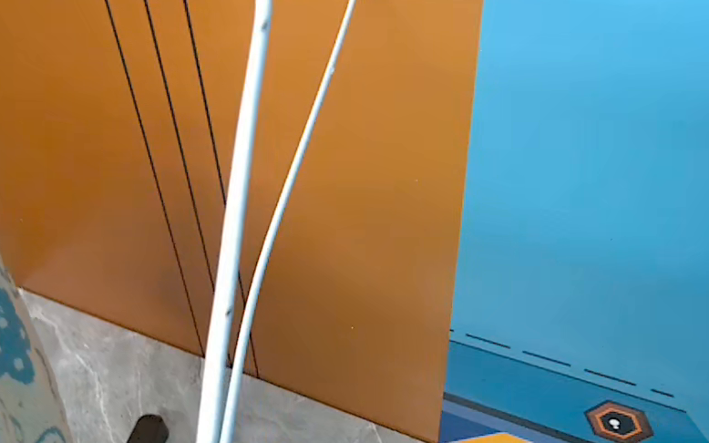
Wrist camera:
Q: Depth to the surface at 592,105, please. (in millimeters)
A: 365
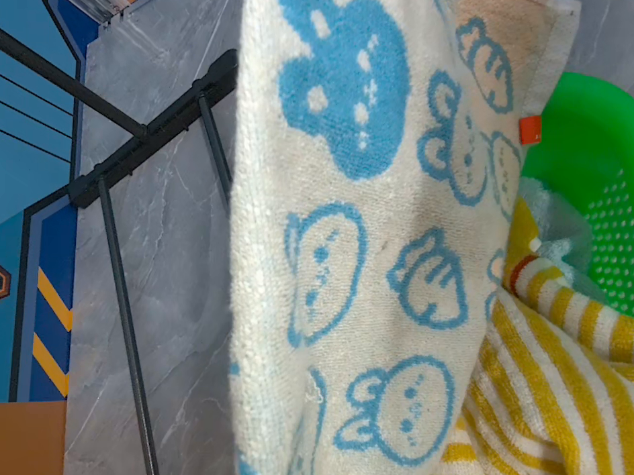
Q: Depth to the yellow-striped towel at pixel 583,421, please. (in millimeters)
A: 216
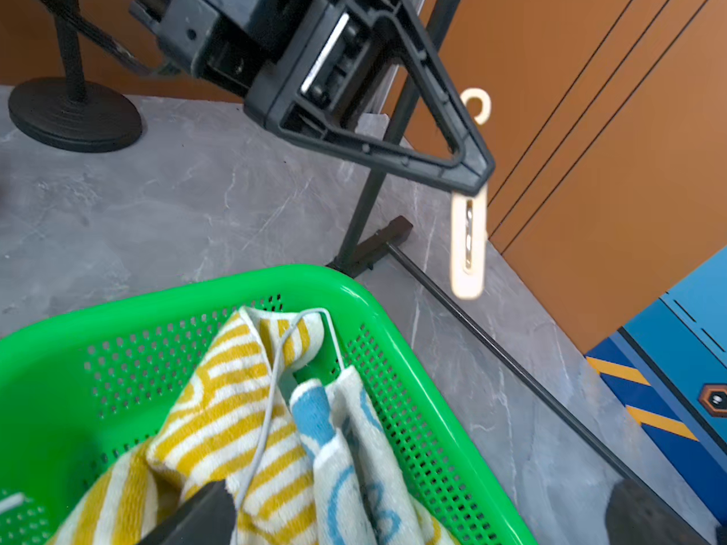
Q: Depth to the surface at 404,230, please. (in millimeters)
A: 553
